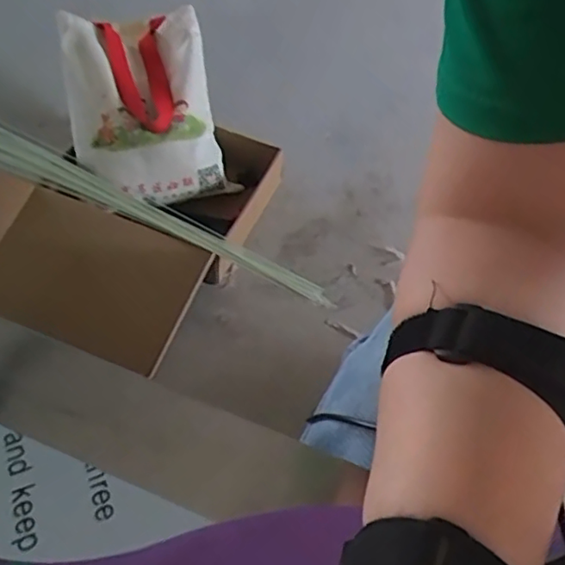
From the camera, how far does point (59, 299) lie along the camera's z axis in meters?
0.912

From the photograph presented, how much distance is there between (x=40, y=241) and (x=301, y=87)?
665 millimetres

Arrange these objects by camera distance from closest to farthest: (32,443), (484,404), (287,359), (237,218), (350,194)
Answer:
(484,404), (32,443), (287,359), (237,218), (350,194)

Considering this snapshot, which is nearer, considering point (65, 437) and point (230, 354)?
point (65, 437)

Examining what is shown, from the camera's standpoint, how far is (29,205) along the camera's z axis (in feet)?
3.009

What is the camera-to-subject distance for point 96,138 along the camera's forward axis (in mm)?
964

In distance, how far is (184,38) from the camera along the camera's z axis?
1052 mm

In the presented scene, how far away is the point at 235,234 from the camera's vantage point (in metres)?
0.990

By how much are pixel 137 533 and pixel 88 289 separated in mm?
679

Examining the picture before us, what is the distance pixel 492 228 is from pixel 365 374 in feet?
0.385

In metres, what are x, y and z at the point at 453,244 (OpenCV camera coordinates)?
(0.078, -0.018, 0.283)

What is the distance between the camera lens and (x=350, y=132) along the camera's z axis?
125.0 cm

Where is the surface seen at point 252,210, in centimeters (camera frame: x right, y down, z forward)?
(-4.8, -11.7, 101.1)

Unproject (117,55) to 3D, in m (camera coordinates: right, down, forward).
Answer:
(-0.274, -0.377, 1.031)

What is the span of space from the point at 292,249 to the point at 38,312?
15.80 inches

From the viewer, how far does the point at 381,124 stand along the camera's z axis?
1.268 metres

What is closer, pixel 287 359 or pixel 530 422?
pixel 530 422

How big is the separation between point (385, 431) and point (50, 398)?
18.8cm

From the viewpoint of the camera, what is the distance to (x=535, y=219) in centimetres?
27.3

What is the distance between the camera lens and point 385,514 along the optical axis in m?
0.222

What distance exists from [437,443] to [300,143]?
100.7cm

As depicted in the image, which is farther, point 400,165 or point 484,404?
point 400,165

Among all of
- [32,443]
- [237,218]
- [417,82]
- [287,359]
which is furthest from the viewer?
[417,82]
